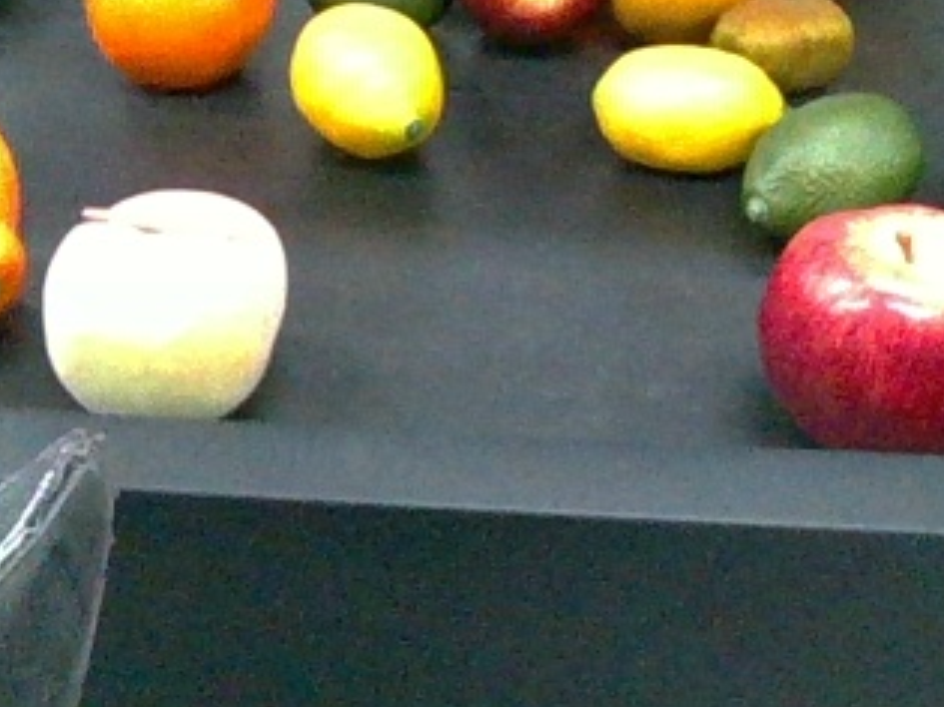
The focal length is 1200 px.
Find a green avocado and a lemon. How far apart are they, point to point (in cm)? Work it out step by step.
Green avocado: pixel (831, 160), depth ~ 47.7 cm
Lemon: pixel (687, 109), depth ~ 52.3 cm
Offset in the image plane ~ 5.6 cm
Depth offset = 52.3 - 47.7 = 4.6 cm
Straight-line distance = sqrt(offset in the image plane**2 + depth offset**2) = sqrt(5.6**2 + 4.6**2) = 7.2 cm
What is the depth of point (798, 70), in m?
0.592
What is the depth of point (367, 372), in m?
0.414
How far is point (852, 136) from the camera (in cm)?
48.4
